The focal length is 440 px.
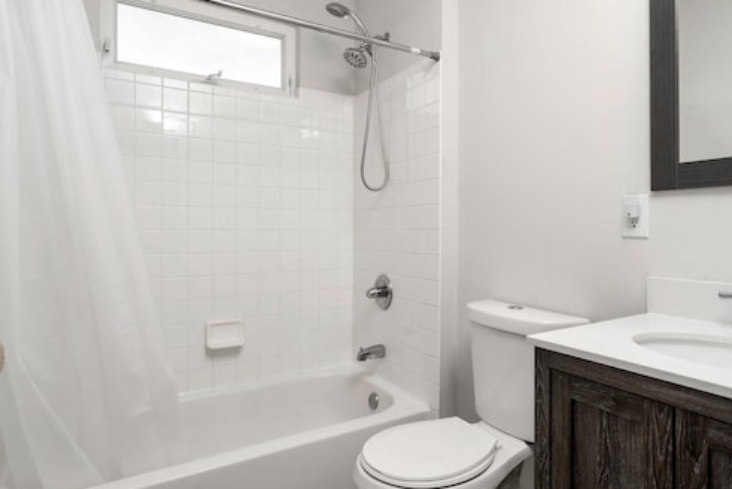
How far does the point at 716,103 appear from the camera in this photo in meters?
1.05

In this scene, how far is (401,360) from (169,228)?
1.25m

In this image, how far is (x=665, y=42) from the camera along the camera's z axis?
1123 millimetres

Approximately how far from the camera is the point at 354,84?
2559 millimetres

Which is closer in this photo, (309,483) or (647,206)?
(647,206)

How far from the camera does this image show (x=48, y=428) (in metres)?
1.39

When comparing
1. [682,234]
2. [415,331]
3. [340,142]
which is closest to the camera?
[682,234]

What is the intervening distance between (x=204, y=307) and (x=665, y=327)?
192cm

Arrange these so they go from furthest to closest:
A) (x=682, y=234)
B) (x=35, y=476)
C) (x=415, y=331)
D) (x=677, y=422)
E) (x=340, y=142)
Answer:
(x=340, y=142) > (x=415, y=331) > (x=35, y=476) > (x=682, y=234) > (x=677, y=422)

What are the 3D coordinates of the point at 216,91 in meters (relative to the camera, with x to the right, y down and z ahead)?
(-0.72, -0.75, 2.21)

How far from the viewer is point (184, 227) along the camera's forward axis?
7.09ft

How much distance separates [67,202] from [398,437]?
1.24 m

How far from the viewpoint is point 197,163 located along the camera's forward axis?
217cm

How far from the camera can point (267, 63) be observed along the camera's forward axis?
2.39 m

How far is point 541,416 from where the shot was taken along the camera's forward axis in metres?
1.00

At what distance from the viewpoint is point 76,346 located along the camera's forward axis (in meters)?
1.44

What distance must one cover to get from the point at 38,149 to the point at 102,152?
16cm

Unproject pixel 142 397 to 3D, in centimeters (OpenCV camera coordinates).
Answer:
(-71, 49, 151)

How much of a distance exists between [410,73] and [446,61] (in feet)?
0.68

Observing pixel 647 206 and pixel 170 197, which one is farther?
pixel 170 197

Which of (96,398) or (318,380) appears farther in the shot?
(318,380)

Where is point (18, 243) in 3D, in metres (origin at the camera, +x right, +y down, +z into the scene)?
(-0.98, 0.00, 1.36)

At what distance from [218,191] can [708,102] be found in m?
1.98
